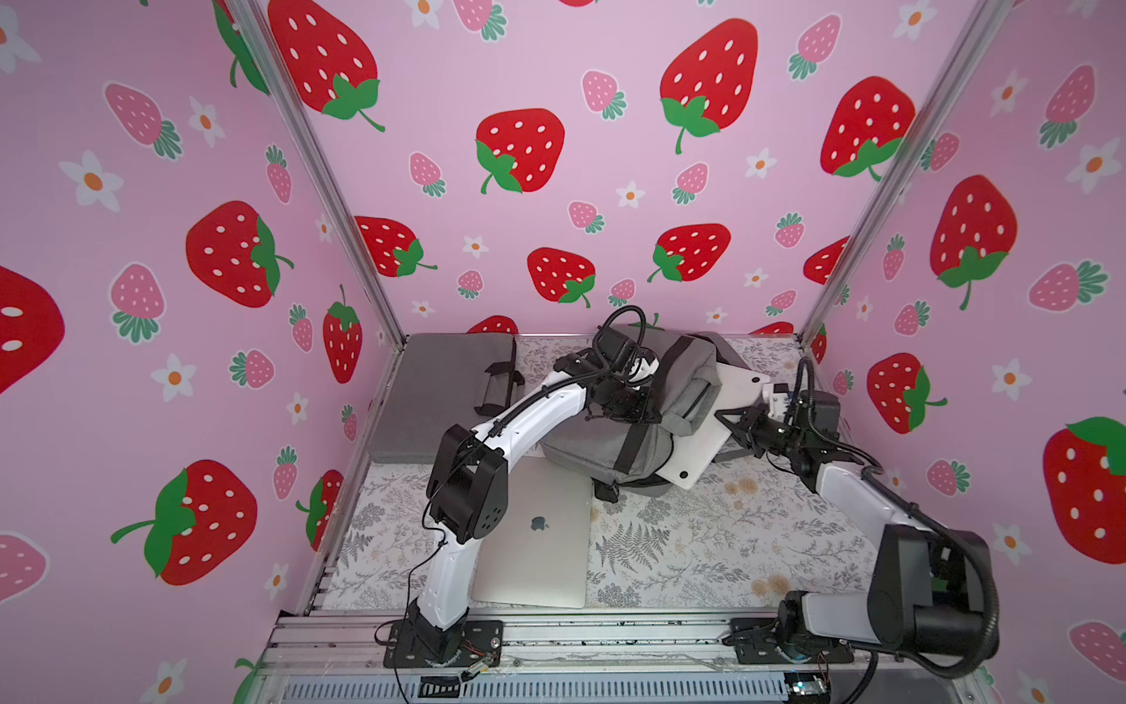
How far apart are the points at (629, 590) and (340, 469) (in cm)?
70.8
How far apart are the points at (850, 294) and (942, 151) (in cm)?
35.3
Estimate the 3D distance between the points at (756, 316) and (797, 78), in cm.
59.0
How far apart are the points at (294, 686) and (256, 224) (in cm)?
78.7
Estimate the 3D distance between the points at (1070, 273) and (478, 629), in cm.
105.7
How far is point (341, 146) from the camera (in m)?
0.86
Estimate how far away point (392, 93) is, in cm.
81.0
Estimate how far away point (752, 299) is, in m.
1.18
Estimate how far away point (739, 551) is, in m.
0.86
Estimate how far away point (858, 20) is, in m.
0.72
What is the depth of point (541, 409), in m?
0.59
